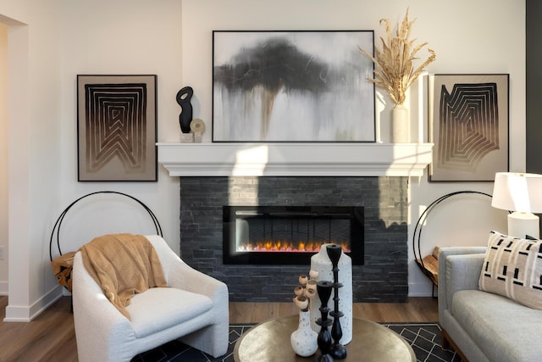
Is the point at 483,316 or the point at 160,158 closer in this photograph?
the point at 483,316

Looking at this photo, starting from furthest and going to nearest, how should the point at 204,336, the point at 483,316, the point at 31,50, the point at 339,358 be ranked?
the point at 31,50 → the point at 204,336 → the point at 483,316 → the point at 339,358

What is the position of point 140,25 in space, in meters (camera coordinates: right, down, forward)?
(-1.20, -1.43, 3.74)

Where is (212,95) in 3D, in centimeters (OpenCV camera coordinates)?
(-51, -75, 354)

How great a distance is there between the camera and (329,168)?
11.5ft

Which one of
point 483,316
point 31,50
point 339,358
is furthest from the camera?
point 31,50

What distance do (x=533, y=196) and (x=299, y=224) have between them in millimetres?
1787

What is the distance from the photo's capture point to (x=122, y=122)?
373 cm

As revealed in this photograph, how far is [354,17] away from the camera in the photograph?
3.55 meters

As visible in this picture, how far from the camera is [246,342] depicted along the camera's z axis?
186 cm

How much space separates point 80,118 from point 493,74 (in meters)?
3.72

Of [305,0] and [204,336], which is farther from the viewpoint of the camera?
[305,0]

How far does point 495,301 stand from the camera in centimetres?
226

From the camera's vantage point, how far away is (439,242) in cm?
364

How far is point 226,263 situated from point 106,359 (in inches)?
63.9

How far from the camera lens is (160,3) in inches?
147

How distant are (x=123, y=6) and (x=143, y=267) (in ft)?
8.06

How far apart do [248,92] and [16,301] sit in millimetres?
2525

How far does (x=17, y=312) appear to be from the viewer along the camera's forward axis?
320 centimetres

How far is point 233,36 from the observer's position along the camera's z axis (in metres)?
3.54

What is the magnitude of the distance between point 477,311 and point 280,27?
8.75 ft

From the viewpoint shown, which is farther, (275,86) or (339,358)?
(275,86)

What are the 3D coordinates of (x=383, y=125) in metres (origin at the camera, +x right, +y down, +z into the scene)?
(0.98, -0.49, 3.56)
